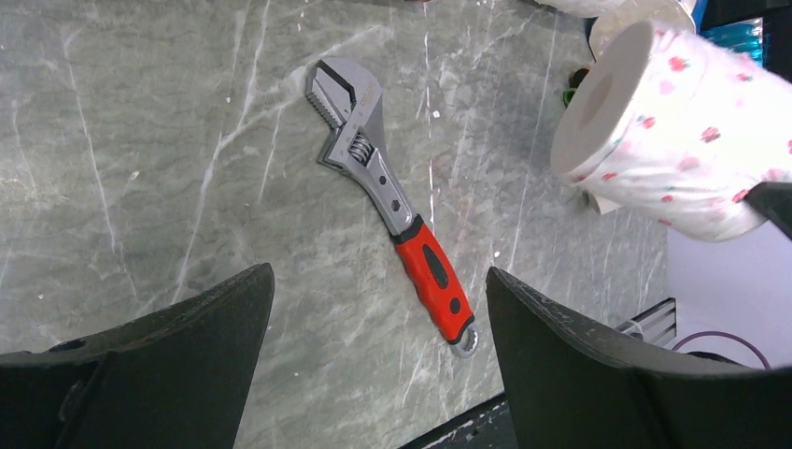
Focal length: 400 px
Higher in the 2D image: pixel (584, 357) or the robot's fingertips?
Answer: In the 2D image, the robot's fingertips appear higher than pixel (584, 357).
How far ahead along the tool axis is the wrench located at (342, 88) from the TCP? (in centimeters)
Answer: Something like 14.4 centimeters.
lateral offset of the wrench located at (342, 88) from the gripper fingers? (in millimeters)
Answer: Estimate: 28 millimeters to the left.
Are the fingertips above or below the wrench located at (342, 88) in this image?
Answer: The fingertips appear below the wrench located at (342, 88) in the image.
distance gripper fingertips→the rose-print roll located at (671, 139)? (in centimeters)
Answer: Distance is 19.4 centimeters.
